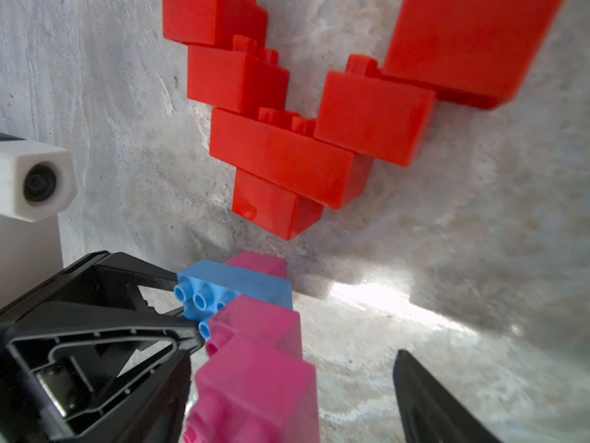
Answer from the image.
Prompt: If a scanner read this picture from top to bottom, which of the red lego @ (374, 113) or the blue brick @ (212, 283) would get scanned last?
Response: The blue brick.

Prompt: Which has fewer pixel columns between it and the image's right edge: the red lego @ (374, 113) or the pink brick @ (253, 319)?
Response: The red lego.

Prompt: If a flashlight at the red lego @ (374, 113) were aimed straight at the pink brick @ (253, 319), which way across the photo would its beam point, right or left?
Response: Left.

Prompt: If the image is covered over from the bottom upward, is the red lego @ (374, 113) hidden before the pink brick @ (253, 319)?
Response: No.

